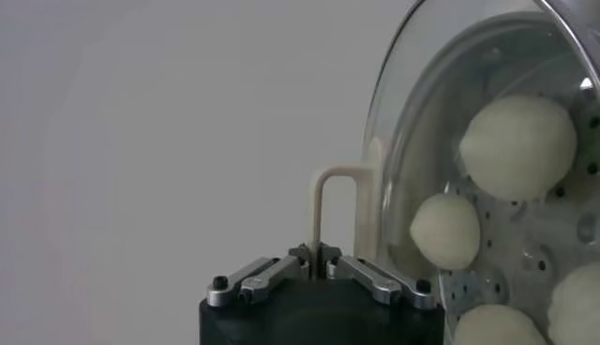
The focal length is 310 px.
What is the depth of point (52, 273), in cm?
51.7
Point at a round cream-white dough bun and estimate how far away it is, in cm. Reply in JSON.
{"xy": [517, 147], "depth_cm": 19.8}
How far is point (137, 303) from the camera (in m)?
0.528
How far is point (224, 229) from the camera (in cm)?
51.7
